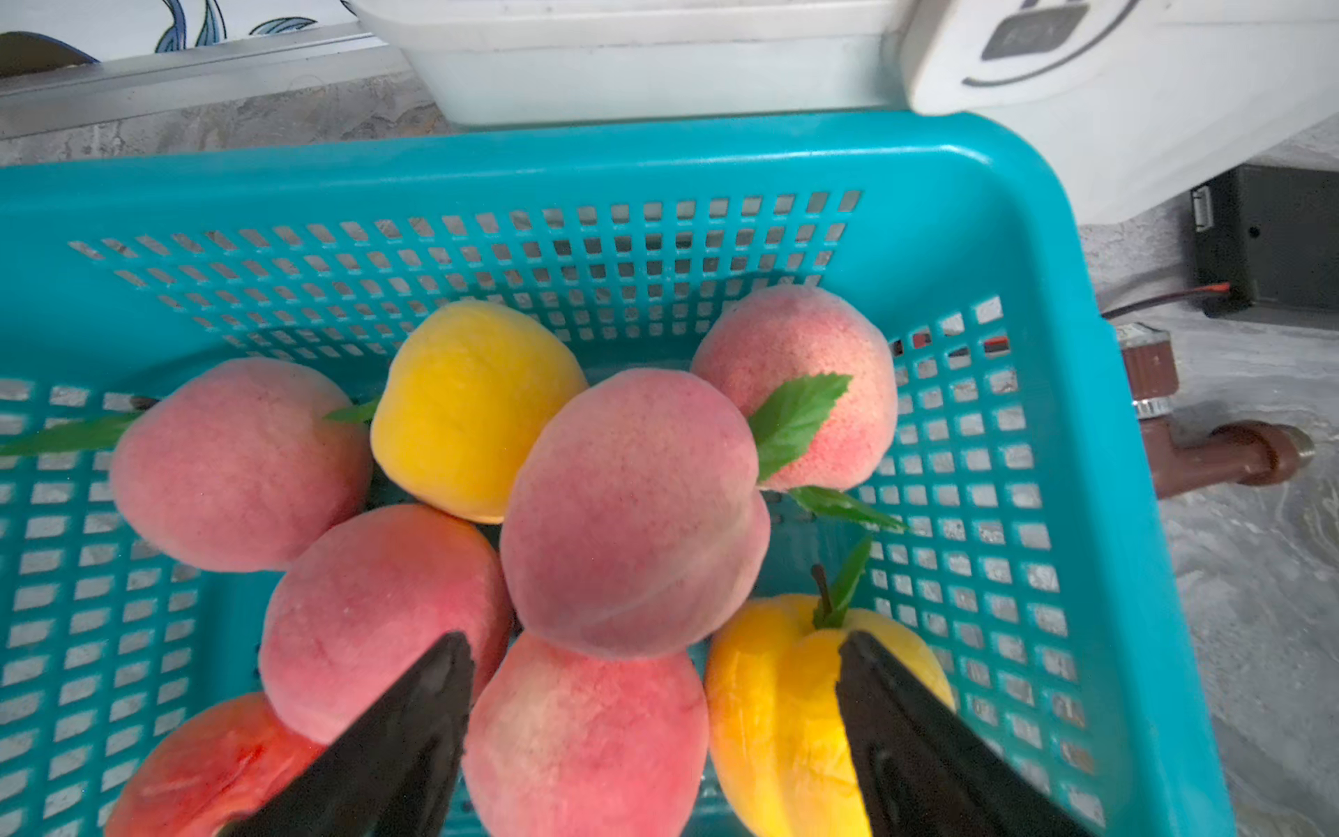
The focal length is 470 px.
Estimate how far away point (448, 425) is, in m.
0.146
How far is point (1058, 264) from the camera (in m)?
0.127
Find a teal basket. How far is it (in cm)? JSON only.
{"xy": [178, 263], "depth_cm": 15.5}
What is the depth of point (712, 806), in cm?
19.5
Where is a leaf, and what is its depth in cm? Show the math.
Location: (792, 413)
Endpoints: (769, 396), (814, 437)
Size in the image = sqrt((814 - 769)**2 + (437 - 396)**2) = 61 px
Actual size ~ 1.6 cm
Depth = focal length * actual size / size in the image = 470 * 1.6 / 61 = 12.3 cm
